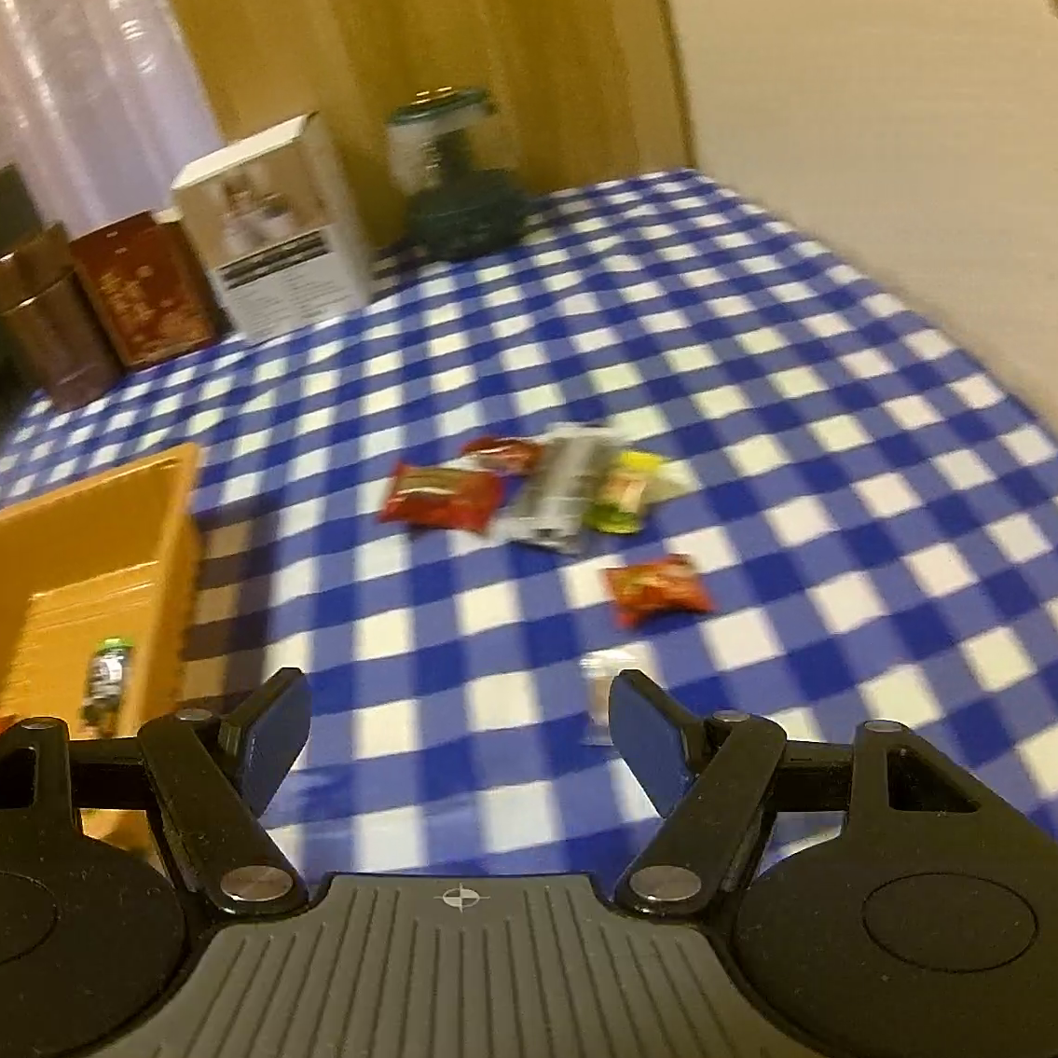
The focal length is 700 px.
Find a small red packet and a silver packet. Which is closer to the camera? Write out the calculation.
Small red packet: at (658, 587), depth ≈ 30.3 cm
Silver packet: at (560, 487), depth ≈ 36.0 cm
Comparison: 30.3 < 36.0
Closer to the camera: small red packet
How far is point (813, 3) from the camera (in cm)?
37.2
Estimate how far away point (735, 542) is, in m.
0.330
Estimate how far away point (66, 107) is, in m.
1.209
